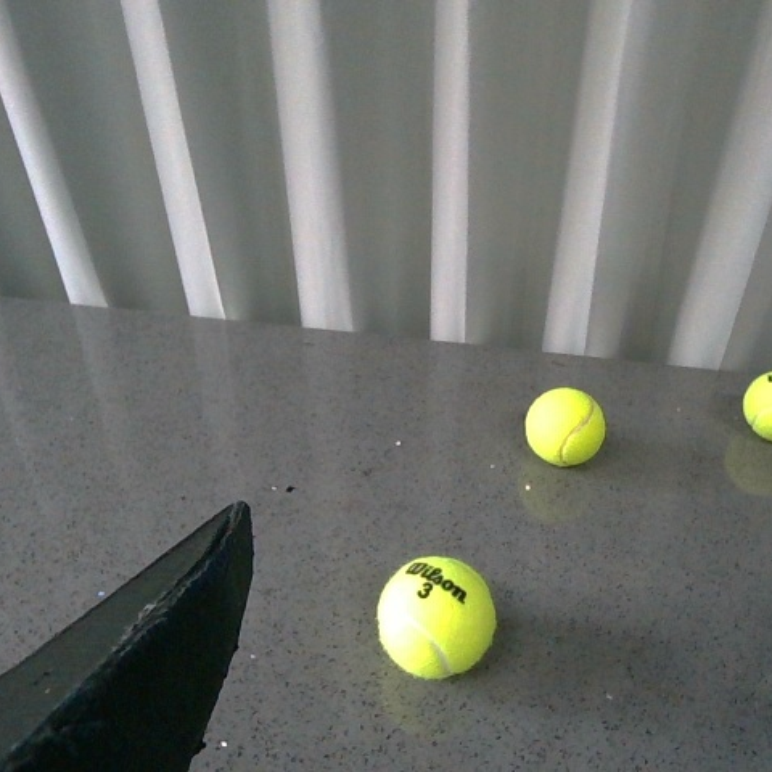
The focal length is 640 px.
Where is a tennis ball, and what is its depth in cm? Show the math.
Pixel: (436, 610)
Edges: (428, 556), (444, 677)
Apparent size = sqrt((444 - 428)**2 + (677 - 556)**2) = 122 px
Actual size ~ 6.6 cm
Depth = focal length * actual size / apparent size = 640 * 6.6 / 122 = 34.6 cm
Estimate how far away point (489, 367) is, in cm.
70.4
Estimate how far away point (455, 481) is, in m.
0.53
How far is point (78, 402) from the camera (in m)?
0.61
